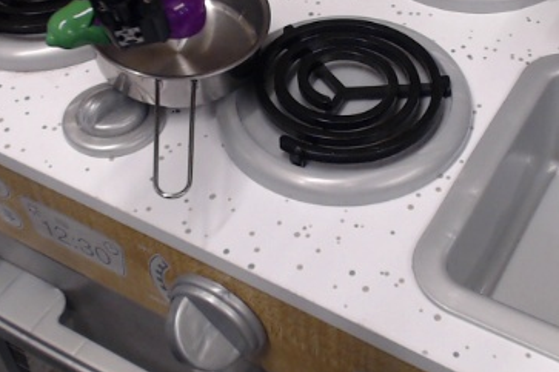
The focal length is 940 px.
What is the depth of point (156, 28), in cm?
44.5
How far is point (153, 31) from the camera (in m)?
0.45
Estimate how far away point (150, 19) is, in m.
0.44
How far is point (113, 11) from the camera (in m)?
0.41
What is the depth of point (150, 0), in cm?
41.3
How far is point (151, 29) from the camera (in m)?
0.45
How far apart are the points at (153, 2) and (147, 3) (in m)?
0.003
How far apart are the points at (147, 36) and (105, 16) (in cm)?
3.5
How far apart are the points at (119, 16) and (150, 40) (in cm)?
5.3
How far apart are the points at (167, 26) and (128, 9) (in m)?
0.04
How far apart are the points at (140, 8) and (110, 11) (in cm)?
1.3
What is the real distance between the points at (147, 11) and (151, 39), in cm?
3.3
